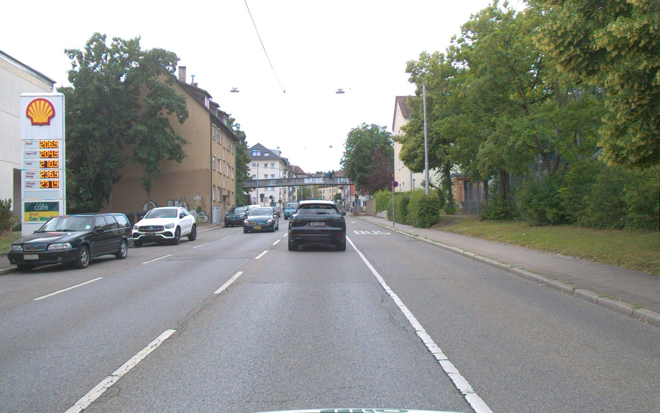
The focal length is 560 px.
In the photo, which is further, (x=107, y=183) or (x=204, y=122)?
(x=204, y=122)

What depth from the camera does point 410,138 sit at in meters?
44.5

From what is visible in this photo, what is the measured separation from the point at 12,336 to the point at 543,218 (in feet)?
67.8

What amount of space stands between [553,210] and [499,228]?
2.55m

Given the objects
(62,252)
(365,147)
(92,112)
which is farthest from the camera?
(365,147)

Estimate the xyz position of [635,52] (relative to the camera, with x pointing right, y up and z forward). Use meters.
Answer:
(4.85, 2.32, 8.95)

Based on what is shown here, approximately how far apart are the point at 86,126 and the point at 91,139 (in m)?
4.25

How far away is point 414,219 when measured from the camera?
1405 inches

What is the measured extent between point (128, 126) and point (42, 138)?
2554 centimetres

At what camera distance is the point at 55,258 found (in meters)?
13.8

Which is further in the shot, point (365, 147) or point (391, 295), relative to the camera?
point (365, 147)

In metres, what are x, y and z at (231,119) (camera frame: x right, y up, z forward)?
(-13.63, 10.54, 73.12)

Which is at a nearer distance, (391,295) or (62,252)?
(391,295)

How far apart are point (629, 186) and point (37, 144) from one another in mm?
22799

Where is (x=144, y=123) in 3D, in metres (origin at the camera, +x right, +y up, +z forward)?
(-16.74, 6.63, 48.58)

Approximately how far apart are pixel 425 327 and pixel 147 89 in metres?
49.9

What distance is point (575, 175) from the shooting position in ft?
68.0

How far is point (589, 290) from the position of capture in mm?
9199

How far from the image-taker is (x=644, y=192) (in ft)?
55.4

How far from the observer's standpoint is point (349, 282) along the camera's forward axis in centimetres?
1130

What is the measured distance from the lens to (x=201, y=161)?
170 ft

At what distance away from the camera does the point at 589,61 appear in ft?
34.4

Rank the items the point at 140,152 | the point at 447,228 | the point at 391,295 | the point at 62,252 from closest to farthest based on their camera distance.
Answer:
the point at 391,295 < the point at 62,252 < the point at 447,228 < the point at 140,152
